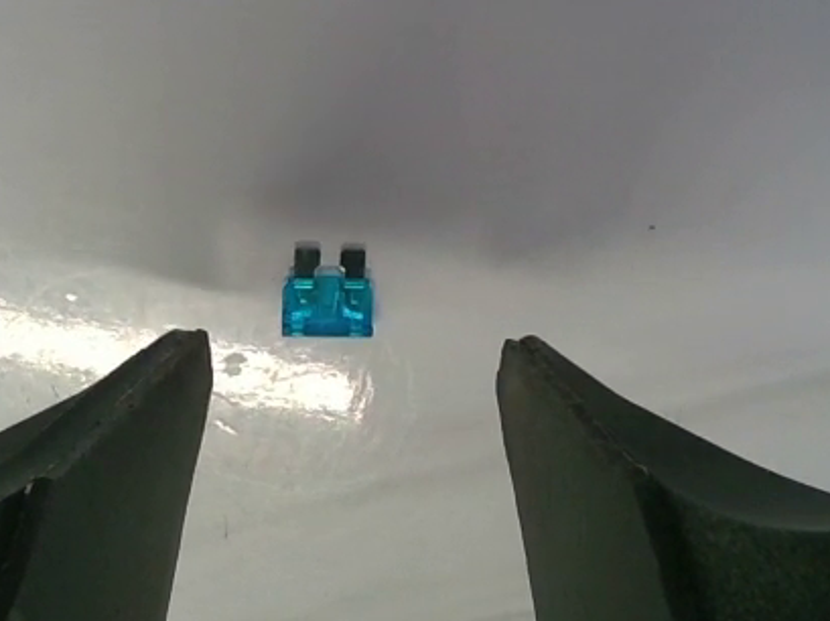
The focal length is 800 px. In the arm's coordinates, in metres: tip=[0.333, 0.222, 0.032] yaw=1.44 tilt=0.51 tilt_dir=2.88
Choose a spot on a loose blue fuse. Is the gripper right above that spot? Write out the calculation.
Loose blue fuse: at (327, 299)
Spot straight below the gripper: (337, 324)
Error right in the image ≈ -0.002 m
Error up in the image ≈ 0.006 m
Image right, in the arm's axes = (cos(yaw), sin(yaw)) = (cos(1.44), sin(1.44)) = (0.130, 0.991)
Image up, in the arm's axes = (-sin(yaw), cos(yaw)) = (-0.991, 0.130)
Move = error right × image right + error up × image up = -0.002 × (0.130, 0.991) + 0.006 × (-0.991, 0.130) = (-0.006, -0.001) m
New position = tip + move = (0.333, 0.222) + (-0.006, -0.001) = (0.327, 0.221) m
Distance to move = √((-0.006)² + (-0.001)²) = 0.006 m
Lined up (within 0.02 m)? 0.006 < 0.02, so yes
